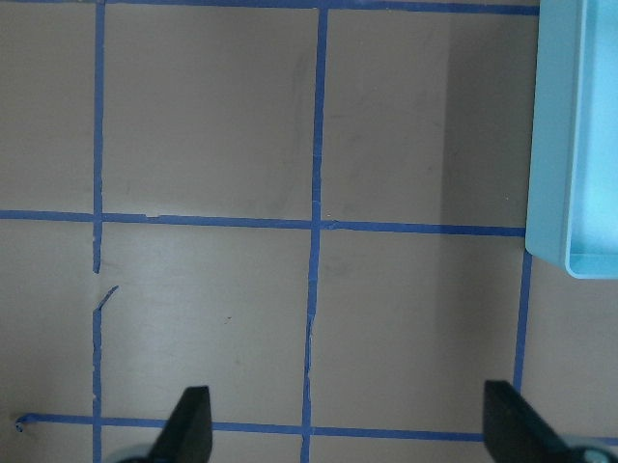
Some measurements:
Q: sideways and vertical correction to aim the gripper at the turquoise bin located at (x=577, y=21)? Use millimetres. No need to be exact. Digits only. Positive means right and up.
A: [+225, +223]
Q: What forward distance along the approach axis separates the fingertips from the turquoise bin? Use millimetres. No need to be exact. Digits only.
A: 255
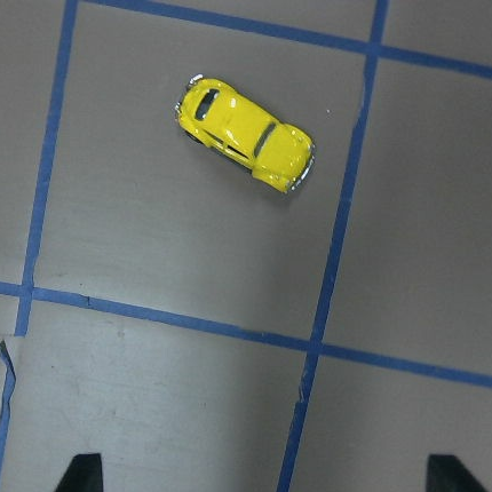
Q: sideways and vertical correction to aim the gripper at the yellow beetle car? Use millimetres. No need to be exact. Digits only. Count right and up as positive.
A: [-14, +151]
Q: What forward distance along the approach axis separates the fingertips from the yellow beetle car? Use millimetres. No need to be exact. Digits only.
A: 254
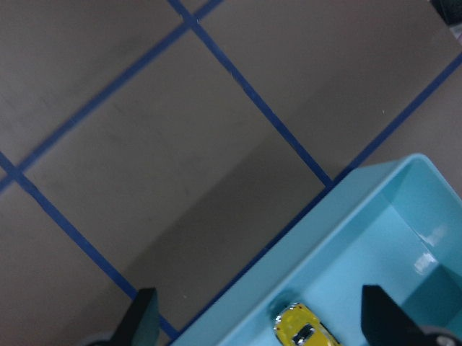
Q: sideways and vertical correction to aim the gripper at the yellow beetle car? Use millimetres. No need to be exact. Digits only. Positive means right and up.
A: [+56, -123]
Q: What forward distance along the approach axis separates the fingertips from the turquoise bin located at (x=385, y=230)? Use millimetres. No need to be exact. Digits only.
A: 227
